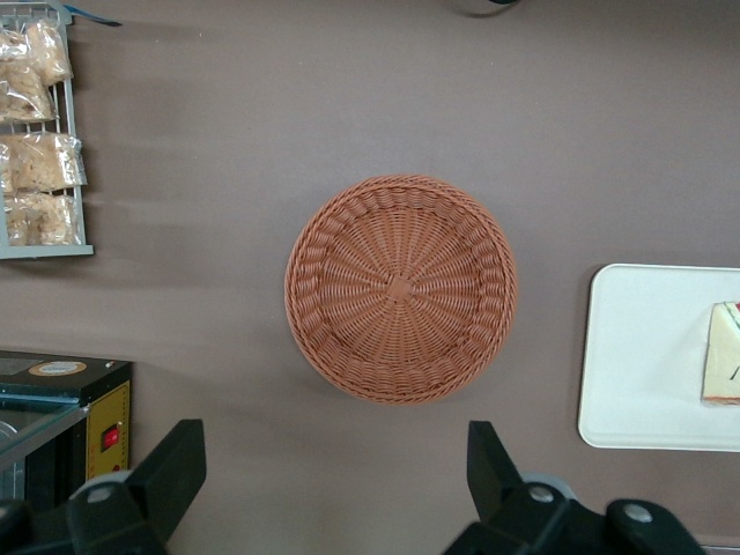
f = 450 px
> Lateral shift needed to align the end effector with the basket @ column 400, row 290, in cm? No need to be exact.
Right: 5 centimeters.
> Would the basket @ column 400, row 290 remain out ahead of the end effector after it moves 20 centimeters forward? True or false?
True.
